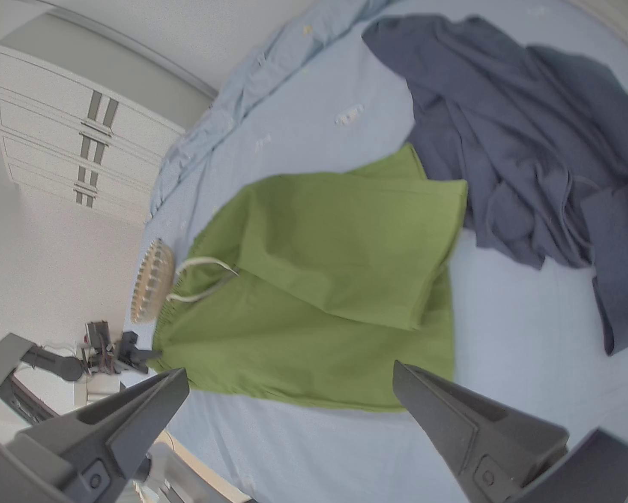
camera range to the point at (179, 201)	778 millimeters
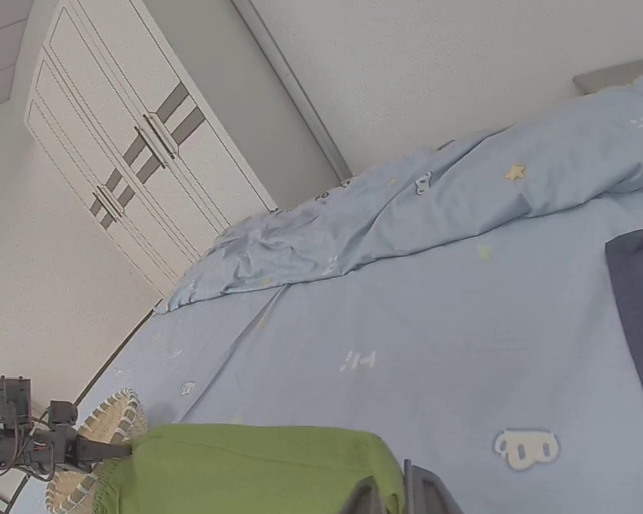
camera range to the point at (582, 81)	871 millimeters
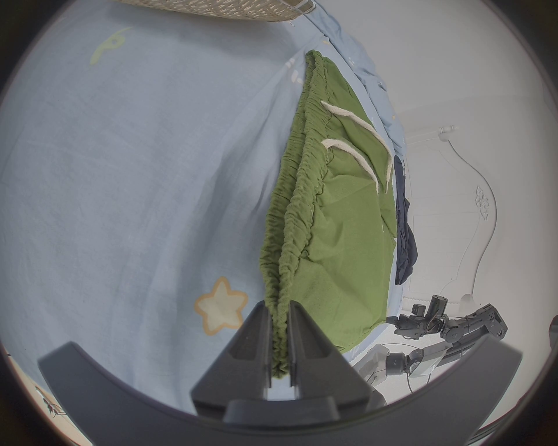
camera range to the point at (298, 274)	99 millimeters
